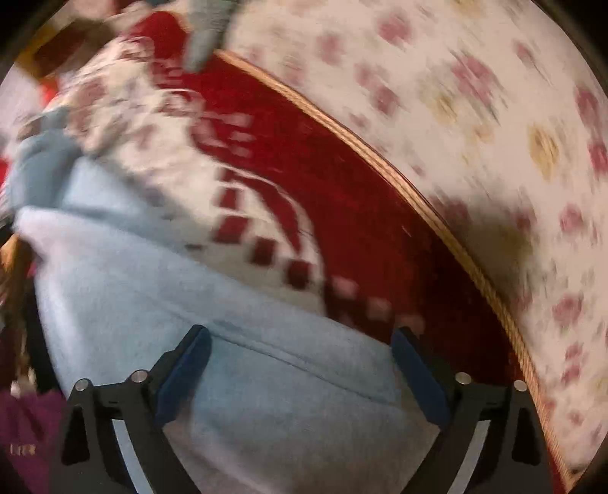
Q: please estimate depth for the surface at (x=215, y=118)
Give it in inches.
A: 9.0 inches
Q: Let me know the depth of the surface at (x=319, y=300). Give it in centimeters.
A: 16.3 centimeters
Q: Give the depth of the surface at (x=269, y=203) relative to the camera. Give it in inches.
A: 7.4 inches
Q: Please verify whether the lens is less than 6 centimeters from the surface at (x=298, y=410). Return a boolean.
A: false
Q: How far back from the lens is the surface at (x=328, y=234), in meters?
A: 0.178 meters
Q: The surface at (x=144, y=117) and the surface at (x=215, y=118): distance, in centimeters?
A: 15.0 centimeters
